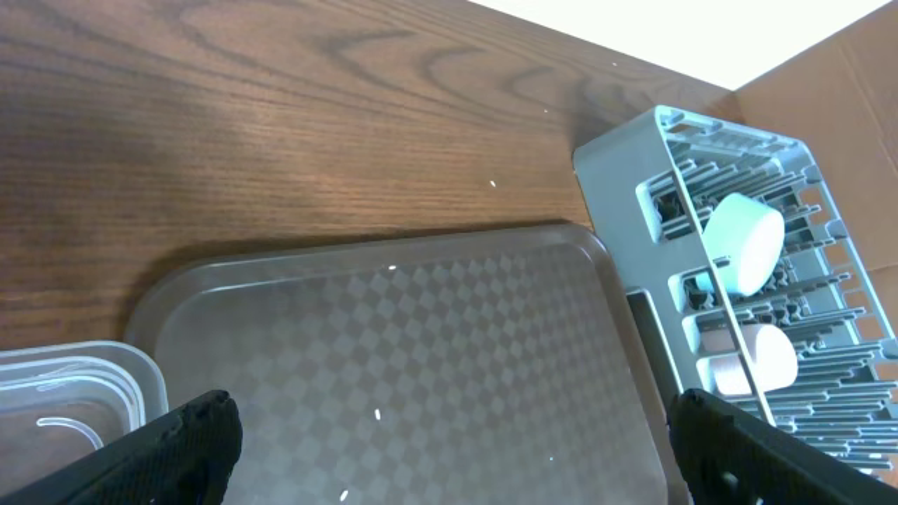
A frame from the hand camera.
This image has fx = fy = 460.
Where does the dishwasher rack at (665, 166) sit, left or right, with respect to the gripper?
right
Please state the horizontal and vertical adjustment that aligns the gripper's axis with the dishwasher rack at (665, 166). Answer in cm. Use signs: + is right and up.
[20.5, -4.5]
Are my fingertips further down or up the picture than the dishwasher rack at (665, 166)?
down
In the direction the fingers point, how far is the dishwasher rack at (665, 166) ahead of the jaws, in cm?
35.9
